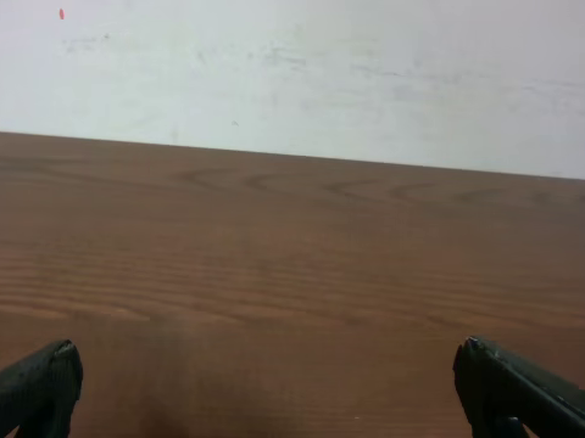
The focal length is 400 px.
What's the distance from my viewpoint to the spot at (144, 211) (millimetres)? 432 millimetres or so.
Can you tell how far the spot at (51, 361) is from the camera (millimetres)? Somewhere near 80 millimetres.
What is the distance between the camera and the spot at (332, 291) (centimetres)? The camera is 37.3 centimetres from the spot at (332, 291).
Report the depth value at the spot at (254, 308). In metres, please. That's 0.337 metres.
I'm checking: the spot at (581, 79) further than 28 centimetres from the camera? Yes.
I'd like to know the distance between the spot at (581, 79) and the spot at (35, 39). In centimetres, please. Somewhere around 77.4 centimetres.
